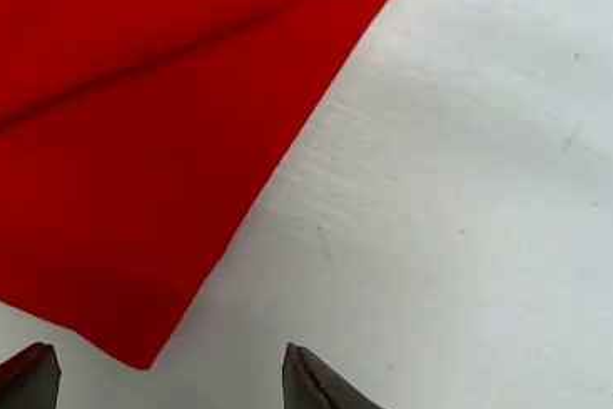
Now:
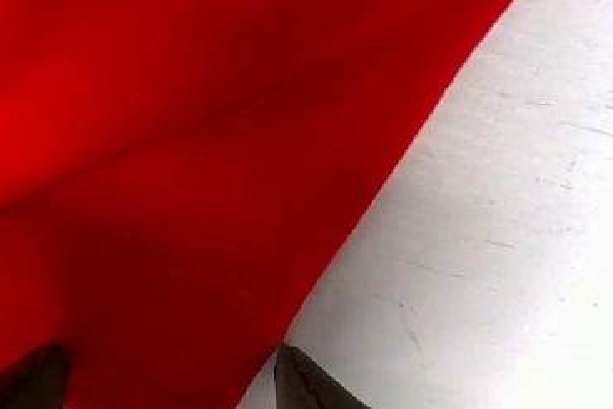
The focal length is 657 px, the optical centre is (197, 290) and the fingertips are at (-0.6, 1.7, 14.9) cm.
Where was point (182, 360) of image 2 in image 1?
[146, 263]
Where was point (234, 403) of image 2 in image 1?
[185, 304]
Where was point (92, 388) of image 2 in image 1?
[64, 291]
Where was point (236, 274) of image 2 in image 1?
[195, 191]
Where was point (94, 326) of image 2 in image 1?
[77, 230]
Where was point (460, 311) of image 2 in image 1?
[366, 234]
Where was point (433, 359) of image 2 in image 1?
[344, 277]
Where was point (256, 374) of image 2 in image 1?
[204, 283]
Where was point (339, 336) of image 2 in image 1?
[272, 254]
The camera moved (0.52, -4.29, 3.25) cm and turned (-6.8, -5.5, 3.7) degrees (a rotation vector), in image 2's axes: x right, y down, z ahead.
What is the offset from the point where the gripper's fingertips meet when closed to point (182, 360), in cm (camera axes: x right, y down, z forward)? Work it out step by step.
Match in image 1: (146, 263)
Lens distortion: small
With the camera's turn undone = (146, 263) rotated by (6.8, 5.5, -3.7) degrees = (205, 186)
Parallax in y = 186 - 360 = -174 px
Pixels from centre = 186 - 290 = -104 px
Depth = (focal length * move down - pixels from centre * move ahead) / parallax = (657 * (-4.29) - (-104) * 3.25) / (-174) = (-2818.53 - (-338)) / (-174) = -2480.53 / (-174) = 14.3 cm
Right of the camera = (x - centre x) * depth / focal length = (182 - 197) * 14.3 / 657 = -0.3 cm
Down from the camera = (y - centre y) * depth / focal length = (360 - 290) * 14.3 / 657 = 1.5 cm
Offset = (right, down, depth) - fingertips = (-0.3, 1.5, 14.3) - (-0.6, 1.7, 14.9) = (0.3, -0.2, -0.6) cm
Would closing now pinch that exact spot? yes
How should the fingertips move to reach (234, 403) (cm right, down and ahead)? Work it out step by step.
Match in image 1: (185, 304)
Lens distortion: small
With the camera's turn undone = (185, 304) rotated by (6.8, 5.5, -3.7) degrees = (247, 224)
Parallax in y = 224 - 403 = -179 px
Pixels from centre = 224 - 290 = -66 px
Depth = (focal length * move down - pixels from centre * move ahead) / parallax = (657 * (-4.29) - (-66) * 3.25) / (-179) = (-2818.53 - (-214.5)) / (-179) = -2604.03 / (-179) = 14.5 cm
Right of the camera = (x - centre x) * depth / focal length = (234 - 197) * 14.5 / 657 = 0.8 cm
Down from the camera = (y - centre y) * depth / focal length = (403 - 290) * 14.5 / 657 = 2.5 cm
Offset = (right, down, depth) - fingertips = (0.8, 2.5, 14.5) - (-0.6, 1.7, 14.9) = (1.4, 0.8, -0.4) cm
Would closing now pinch that exact spot? yes
